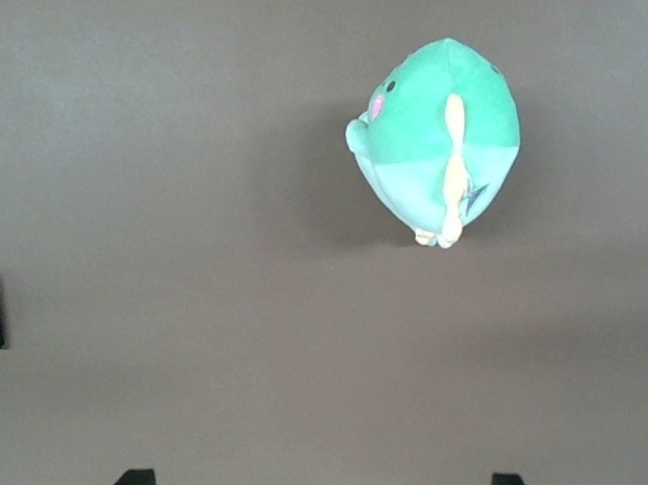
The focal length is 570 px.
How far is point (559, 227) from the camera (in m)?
0.550
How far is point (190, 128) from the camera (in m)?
0.525
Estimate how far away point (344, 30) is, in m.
0.507
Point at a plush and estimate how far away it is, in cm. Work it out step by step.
Pixel: (432, 141)
Endpoints: (379, 85), (498, 191)
Apparent span = √((498 − 379)² + (191 − 85)²) = 159 px
True span ≈ 10.5 cm
Depth = focal length × true span ÷ apparent span = 570 × 10.5 ÷ 159 = 37.6 cm
